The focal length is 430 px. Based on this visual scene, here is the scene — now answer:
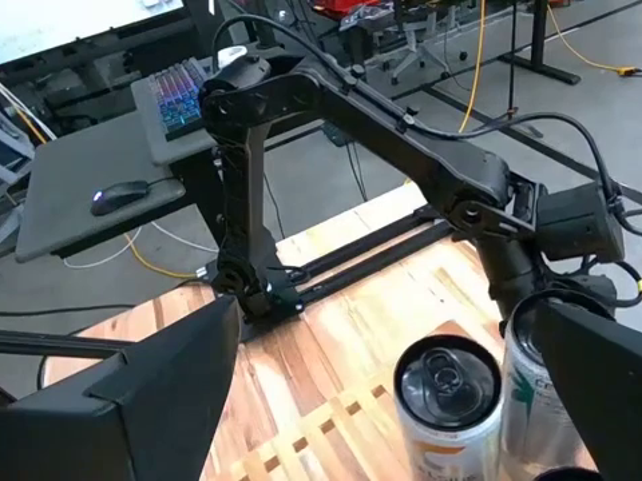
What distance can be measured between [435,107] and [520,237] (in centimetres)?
279.4

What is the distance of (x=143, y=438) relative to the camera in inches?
2.65

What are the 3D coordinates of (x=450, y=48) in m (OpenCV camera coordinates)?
(1.035, -1.537, 3.377)

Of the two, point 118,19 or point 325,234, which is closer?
point 325,234

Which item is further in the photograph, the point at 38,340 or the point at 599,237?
the point at 38,340

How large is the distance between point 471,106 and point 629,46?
1.429m

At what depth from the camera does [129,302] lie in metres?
2.155

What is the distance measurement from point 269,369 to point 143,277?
6.025 ft

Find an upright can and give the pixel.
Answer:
[448,381]

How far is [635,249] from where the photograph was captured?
65.77 inches

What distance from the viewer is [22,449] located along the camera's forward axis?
4.6 centimetres

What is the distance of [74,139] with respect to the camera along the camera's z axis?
1330 millimetres

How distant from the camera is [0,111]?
2.453 meters

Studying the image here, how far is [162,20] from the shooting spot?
9.362 feet

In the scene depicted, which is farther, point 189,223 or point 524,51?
point 524,51

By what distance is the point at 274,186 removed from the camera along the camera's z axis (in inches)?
105.76

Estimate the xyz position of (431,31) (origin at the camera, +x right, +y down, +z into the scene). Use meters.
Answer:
(0.847, -1.602, 3.238)

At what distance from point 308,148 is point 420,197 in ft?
7.120
